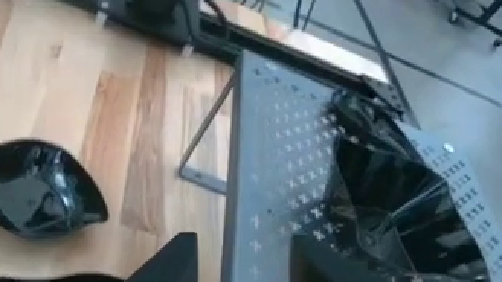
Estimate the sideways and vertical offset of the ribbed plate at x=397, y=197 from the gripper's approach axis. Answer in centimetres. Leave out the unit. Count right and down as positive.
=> (+11.5, +7.1)
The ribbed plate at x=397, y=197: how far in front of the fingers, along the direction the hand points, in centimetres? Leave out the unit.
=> 18.8
